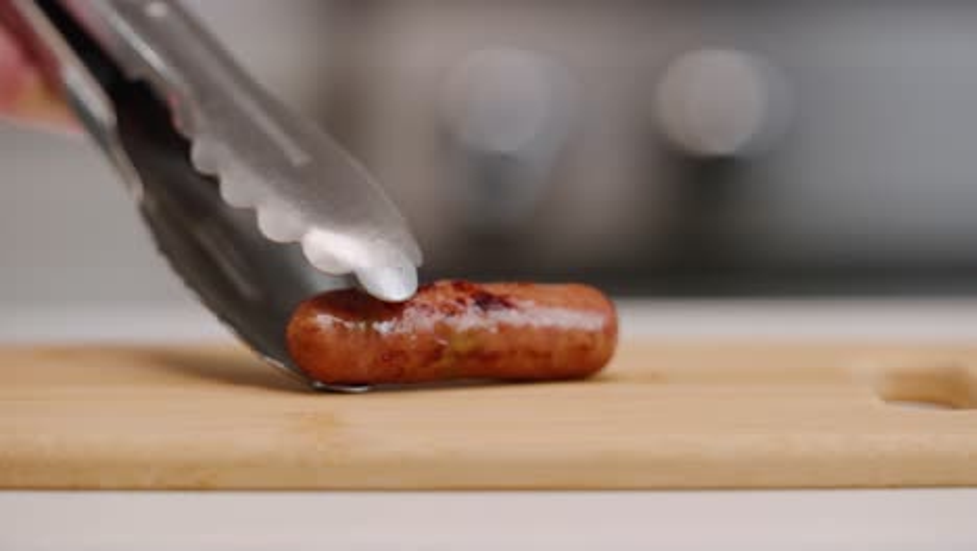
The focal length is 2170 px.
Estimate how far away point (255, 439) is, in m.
0.56
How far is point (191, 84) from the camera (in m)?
0.66
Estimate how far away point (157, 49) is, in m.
0.67
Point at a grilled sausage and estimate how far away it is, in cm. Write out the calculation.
Position in the image: (456, 332)
Edge pixels: (289, 341), (614, 328)
Size in the image = √((614 − 289)² + (341 − 328)²) = 325 px
Physical size ≈ 9.3 cm
Distance = focal length × physical size / size in the image = 2170 × 9.3 / 325 = 62.1 cm
